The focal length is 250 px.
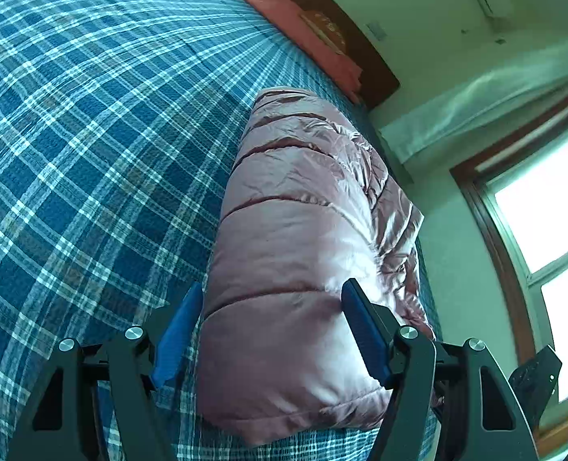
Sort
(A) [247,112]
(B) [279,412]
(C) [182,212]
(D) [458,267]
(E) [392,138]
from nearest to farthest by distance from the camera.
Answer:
(B) [279,412] < (C) [182,212] < (A) [247,112] < (D) [458,267] < (E) [392,138]

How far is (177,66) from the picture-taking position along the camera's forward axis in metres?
0.25

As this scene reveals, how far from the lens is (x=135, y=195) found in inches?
6.27

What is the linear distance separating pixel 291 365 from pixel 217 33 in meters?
0.58

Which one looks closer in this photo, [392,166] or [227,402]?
[227,402]

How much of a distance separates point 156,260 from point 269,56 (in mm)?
660

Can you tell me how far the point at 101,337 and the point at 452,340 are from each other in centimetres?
104.2

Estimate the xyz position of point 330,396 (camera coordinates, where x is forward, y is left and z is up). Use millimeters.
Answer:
(93, -21, -74)

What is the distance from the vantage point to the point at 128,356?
57mm

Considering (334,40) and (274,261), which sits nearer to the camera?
(274,261)

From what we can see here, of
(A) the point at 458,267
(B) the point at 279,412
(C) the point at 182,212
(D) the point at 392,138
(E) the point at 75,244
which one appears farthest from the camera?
(D) the point at 392,138

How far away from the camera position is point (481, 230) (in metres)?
0.82

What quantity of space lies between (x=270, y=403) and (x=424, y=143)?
1.17 m

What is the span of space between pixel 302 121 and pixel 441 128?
1026 millimetres

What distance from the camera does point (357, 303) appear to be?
0.323 feet

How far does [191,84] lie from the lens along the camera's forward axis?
0.26m

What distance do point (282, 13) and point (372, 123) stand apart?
1.02 meters

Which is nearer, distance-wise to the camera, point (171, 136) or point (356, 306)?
point (356, 306)

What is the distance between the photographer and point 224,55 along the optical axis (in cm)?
35.9

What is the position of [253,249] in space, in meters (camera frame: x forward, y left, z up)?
(0.136, 0.017, -0.010)

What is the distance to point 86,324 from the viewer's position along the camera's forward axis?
3.90 inches

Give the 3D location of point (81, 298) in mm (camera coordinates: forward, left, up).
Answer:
(103, 113, -39)

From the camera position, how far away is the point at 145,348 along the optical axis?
6.6 cm
